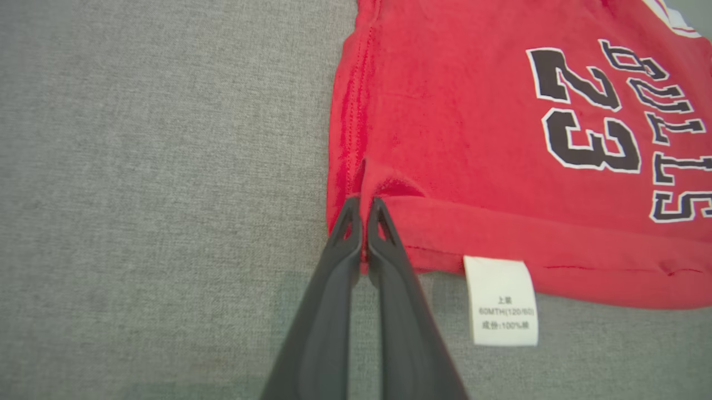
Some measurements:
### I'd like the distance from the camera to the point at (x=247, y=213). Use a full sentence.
Along the camera's viewing axis, the point at (x=247, y=213) is 13 cm out.

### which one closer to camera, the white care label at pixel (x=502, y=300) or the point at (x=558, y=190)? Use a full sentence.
From the camera's viewpoint, the closer of the white care label at pixel (x=502, y=300) and the point at (x=558, y=190) is the white care label at pixel (x=502, y=300).

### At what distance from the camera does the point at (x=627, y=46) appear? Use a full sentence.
The distance between the lens and the point at (x=627, y=46) is 23 cm.

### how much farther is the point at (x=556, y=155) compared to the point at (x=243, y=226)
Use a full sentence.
The depth of the point at (x=556, y=155) exceeds that of the point at (x=243, y=226) by 4 cm.

